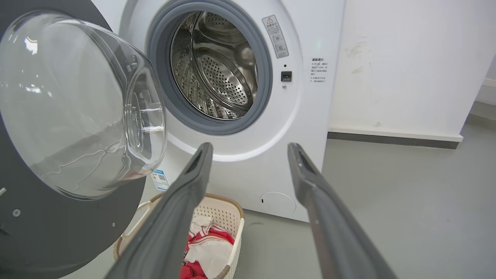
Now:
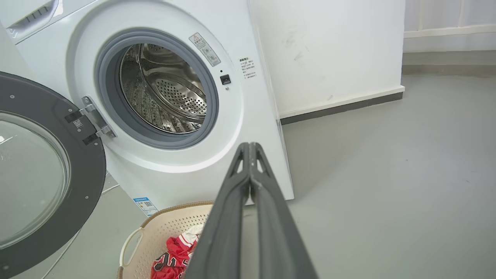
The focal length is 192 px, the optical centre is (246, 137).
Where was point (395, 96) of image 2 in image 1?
[449, 144]
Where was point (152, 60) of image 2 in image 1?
[206, 34]
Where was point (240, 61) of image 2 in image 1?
[312, 60]
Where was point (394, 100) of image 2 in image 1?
[446, 148]
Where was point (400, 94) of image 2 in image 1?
[455, 144]
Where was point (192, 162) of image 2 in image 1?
[218, 151]
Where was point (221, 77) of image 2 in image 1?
[283, 72]
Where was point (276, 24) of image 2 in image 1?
[346, 29]
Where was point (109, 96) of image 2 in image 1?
[156, 59]
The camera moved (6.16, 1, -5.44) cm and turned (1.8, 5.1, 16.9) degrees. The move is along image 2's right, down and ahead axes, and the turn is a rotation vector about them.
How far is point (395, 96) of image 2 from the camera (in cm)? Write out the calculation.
In image 1: (449, 144)
Lens distortion: too large to triangulate
Depth ≈ 103.3 cm
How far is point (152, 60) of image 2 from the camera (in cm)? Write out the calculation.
In image 1: (206, 34)
Lens distortion: small
Corrected for the turn = (206, 34) rotated by (-1.8, -5.1, -16.9) degrees = (161, 57)
Disparity in x = 161 − 152 = 9 px, too small to triangulate
Depth ≈ 84.3 cm
